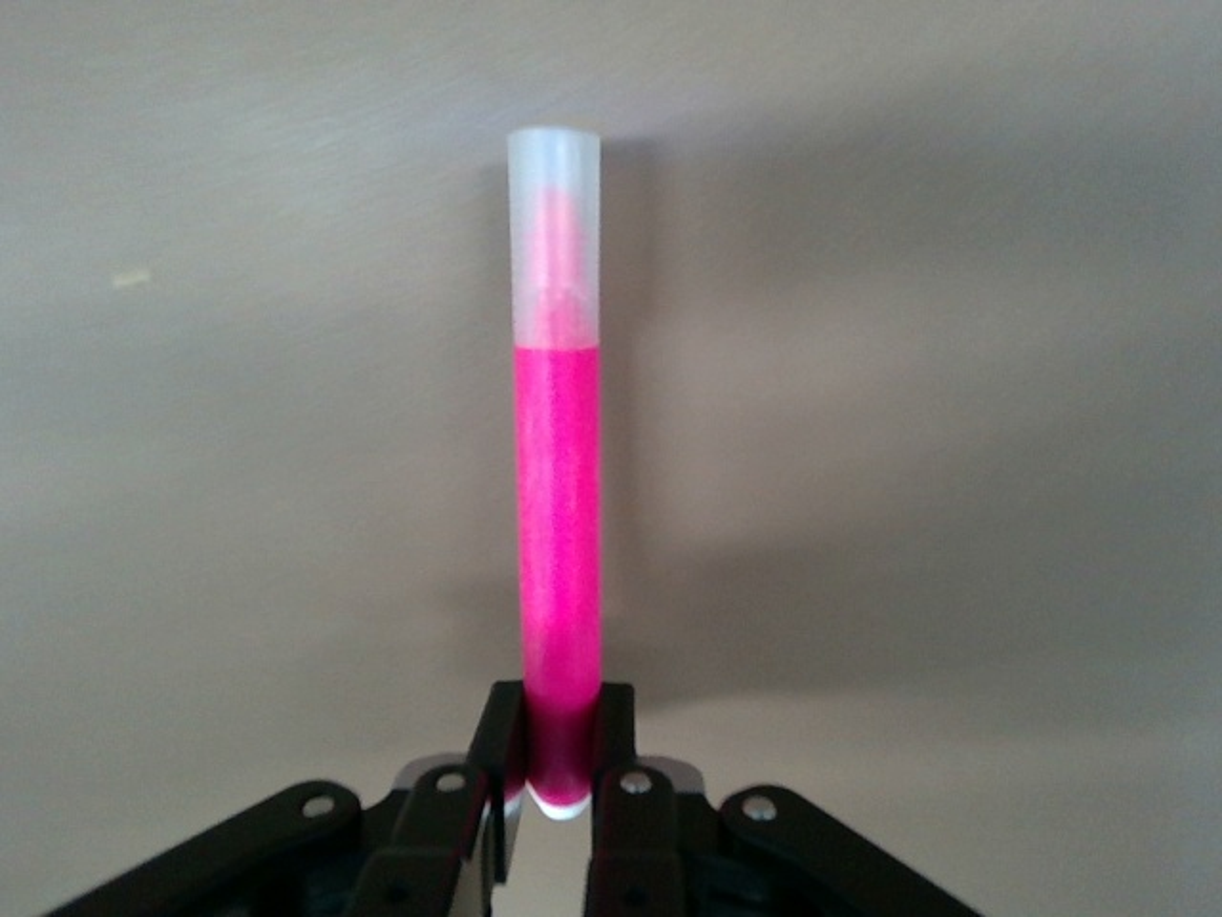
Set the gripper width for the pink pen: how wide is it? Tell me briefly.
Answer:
I'd say 1.5 cm.
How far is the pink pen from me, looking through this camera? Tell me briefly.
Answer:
It's roughly 11.9 cm from the lens.
